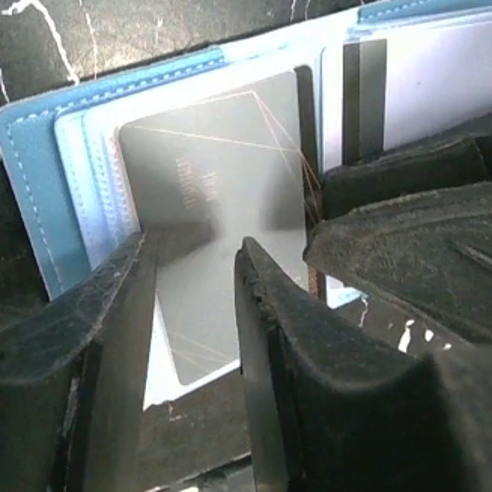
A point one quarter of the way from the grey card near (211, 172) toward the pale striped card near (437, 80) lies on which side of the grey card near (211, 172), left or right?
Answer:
right
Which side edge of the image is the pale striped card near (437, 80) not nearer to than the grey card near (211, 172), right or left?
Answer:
left
